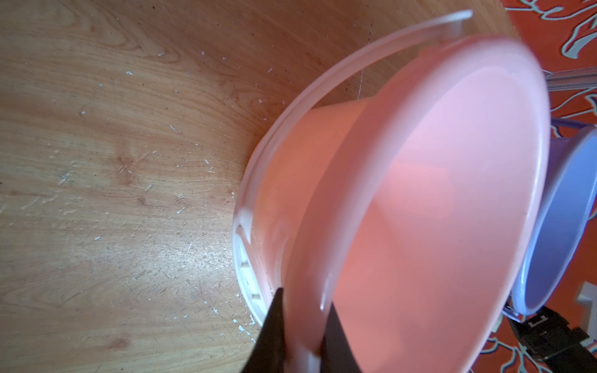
is point (96, 108) more distant from the lens than point (210, 38)
Return JSON. -> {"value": false}
please estimate depth for point (145, 114)
Give it in cm. Round it. Return JSON. -> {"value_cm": 18}
Now find how far point (64, 205) is from point (58, 285). Give it in cm. Round it. Return JSON. -> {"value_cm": 7}
How far apart are point (210, 38) and point (96, 108) in real space, point to point (cm)? Round it. Return JSON. -> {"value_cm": 11}
What is the distance between the camera and point (64, 205) (cm)? Round it. Return JSON. -> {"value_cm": 17}
